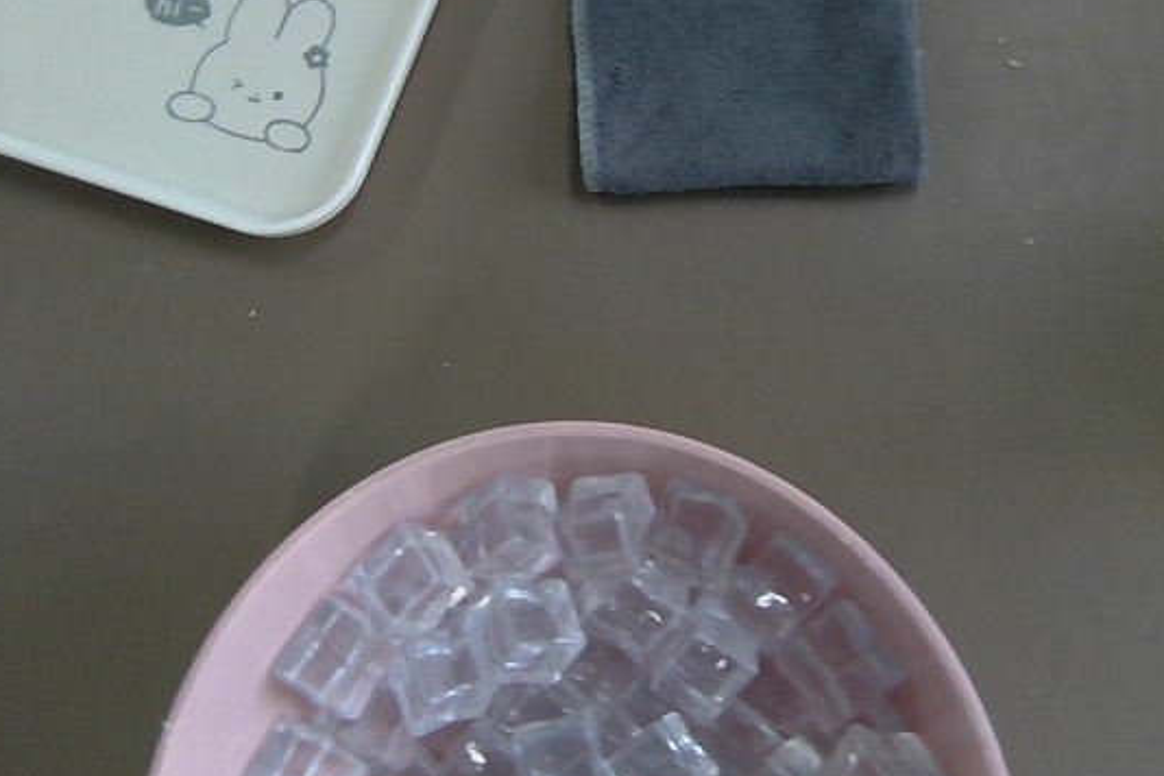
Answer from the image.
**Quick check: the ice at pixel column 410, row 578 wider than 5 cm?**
no

